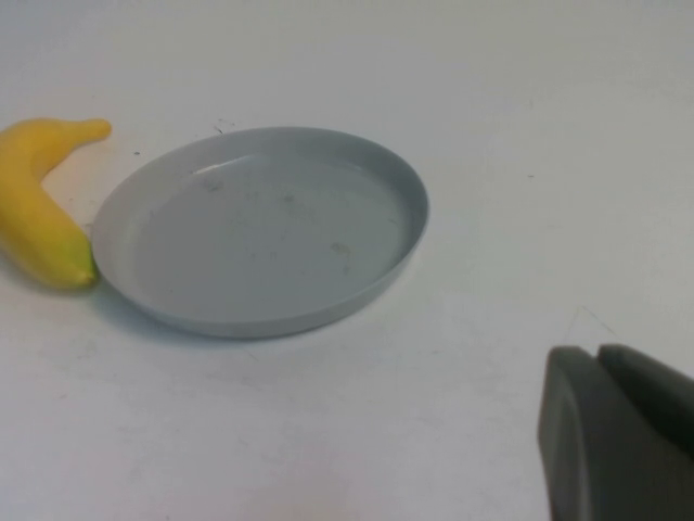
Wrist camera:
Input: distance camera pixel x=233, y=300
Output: 35.1 cm.
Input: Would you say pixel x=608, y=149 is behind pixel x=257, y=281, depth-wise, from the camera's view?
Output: Yes.
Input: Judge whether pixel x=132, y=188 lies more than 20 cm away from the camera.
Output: Yes.
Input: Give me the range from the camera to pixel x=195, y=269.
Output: 37.2 cm.
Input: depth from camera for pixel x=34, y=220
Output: 35.5 cm.
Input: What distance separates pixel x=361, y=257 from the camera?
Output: 37.4 cm.
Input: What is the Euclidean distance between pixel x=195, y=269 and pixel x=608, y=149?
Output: 29.7 cm.
